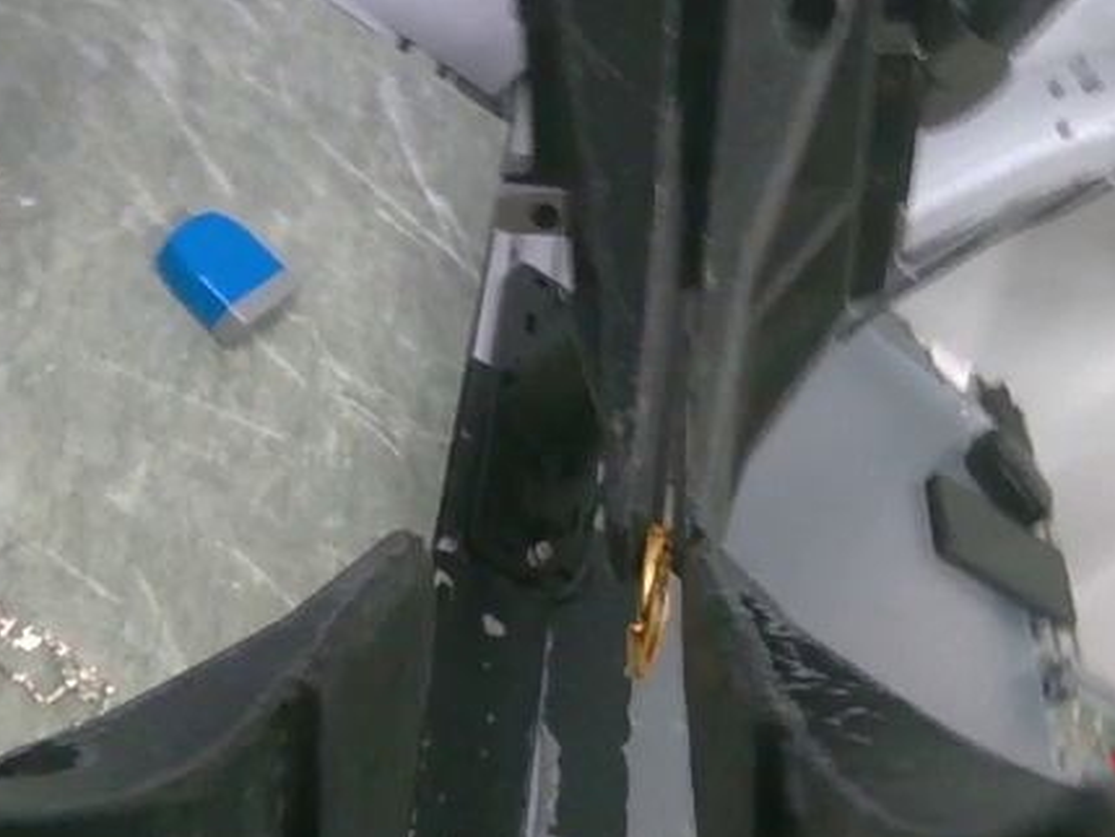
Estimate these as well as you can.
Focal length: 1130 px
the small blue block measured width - 5.2 centimeters
